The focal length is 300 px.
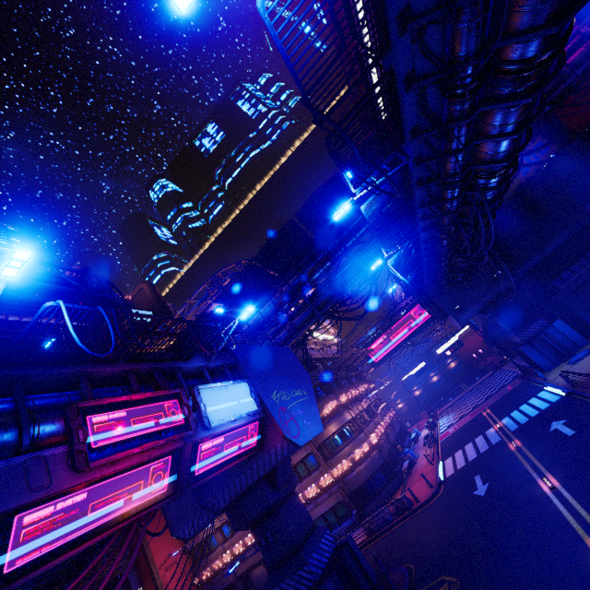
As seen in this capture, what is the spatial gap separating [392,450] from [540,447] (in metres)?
19.6

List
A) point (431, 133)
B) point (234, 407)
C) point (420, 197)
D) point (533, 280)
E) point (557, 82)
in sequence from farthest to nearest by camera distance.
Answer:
point (533, 280) → point (557, 82) → point (420, 197) → point (234, 407) → point (431, 133)

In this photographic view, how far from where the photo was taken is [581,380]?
1952 centimetres

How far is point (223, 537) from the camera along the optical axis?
31.4 m

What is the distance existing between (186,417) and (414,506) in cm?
1965

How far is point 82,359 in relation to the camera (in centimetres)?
849

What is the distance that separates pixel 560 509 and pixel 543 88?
14.6 m

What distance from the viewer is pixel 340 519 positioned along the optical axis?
26938 millimetres

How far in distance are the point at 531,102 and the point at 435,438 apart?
1318 inches

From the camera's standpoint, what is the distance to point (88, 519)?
22.6 ft

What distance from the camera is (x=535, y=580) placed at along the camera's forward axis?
31.2 feet

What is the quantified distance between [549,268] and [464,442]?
18.5 meters

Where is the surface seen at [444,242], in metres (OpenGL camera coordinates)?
(9.46, 3.29, -18.62)

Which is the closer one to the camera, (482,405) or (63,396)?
(63,396)

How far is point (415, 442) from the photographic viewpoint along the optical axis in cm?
3809

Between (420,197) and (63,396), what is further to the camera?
(420,197)

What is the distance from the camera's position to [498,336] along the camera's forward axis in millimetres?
43750

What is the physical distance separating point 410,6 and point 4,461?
1230 centimetres

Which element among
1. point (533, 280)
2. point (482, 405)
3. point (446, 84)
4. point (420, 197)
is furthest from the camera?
point (482, 405)

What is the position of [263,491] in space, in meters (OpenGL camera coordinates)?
(-1.54, -9.55, -14.31)

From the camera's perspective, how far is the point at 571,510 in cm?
1096

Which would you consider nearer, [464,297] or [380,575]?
[380,575]

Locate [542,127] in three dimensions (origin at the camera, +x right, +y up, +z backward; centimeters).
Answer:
(2584, 1747, -3080)
